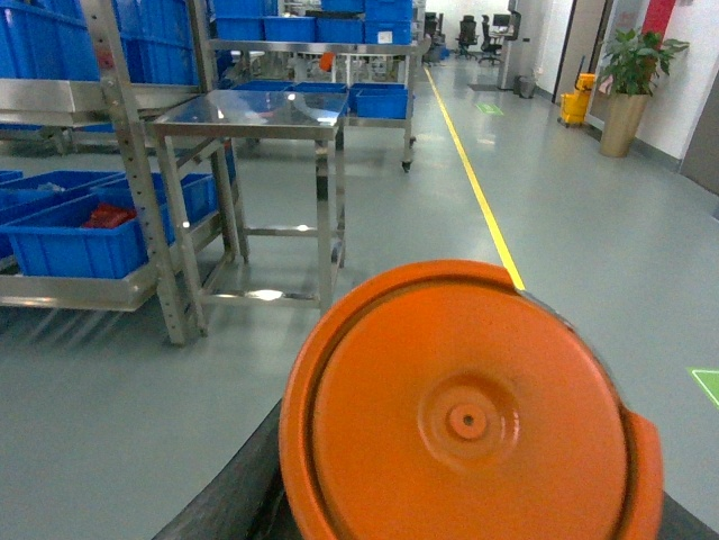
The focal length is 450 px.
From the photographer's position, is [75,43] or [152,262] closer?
[75,43]

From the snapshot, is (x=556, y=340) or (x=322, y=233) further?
(x=322, y=233)

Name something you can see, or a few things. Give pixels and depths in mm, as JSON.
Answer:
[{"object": "orange cap", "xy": [466, 422], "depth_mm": 70}]

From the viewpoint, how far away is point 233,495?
66mm

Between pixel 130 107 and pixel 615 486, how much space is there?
4.618ft

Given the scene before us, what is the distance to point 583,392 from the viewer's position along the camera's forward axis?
0.070 metres

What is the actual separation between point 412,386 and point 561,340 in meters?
0.024

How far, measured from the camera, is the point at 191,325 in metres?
1.725

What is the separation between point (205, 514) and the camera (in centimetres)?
6.3

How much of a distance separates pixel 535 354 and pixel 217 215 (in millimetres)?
2113

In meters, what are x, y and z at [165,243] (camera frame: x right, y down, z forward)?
(-0.639, -0.115, 1.431)

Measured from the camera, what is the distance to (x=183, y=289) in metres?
1.960

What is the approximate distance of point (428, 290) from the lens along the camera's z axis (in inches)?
2.79

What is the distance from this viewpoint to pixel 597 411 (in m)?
0.069

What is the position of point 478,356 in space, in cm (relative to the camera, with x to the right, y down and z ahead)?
(1.7, 1.2, 7.0)

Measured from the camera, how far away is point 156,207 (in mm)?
1365

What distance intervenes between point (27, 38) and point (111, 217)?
2.266 feet
